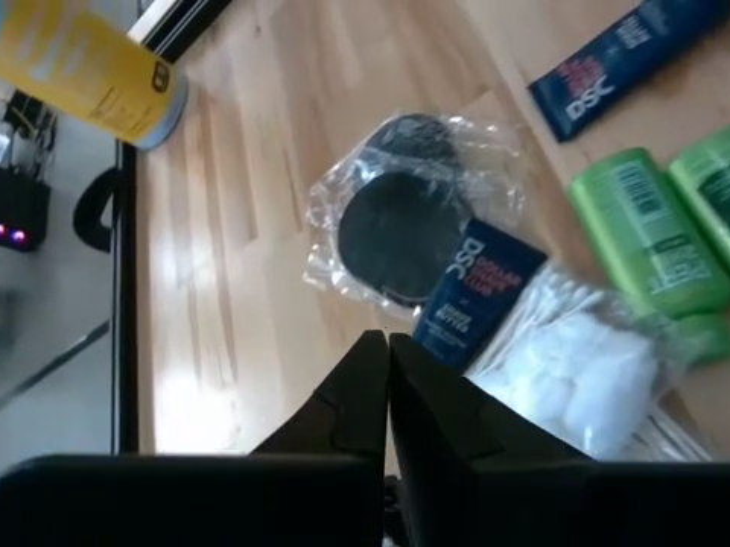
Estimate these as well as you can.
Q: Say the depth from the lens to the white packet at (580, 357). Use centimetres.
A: 20.7
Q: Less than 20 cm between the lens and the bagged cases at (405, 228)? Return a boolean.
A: False
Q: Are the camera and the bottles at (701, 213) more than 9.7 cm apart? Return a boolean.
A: True
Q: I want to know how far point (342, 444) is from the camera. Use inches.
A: 2.4
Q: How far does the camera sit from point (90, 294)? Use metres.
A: 2.608
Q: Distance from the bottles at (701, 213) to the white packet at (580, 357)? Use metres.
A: 0.078
